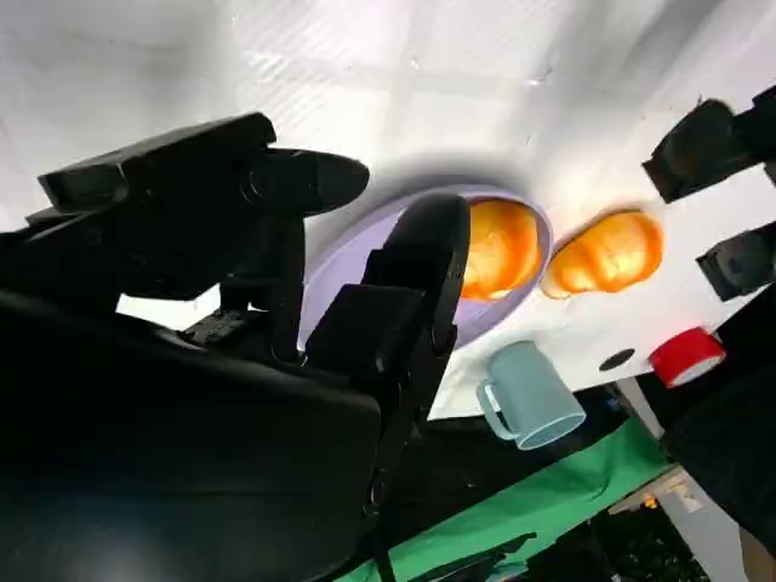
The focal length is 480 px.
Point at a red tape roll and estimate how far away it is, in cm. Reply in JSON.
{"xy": [685, 354], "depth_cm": 67.8}
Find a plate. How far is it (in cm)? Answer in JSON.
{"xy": [353, 260], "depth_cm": 32.4}
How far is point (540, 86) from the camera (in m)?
0.267
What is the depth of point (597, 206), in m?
0.372
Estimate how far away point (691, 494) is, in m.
1.941
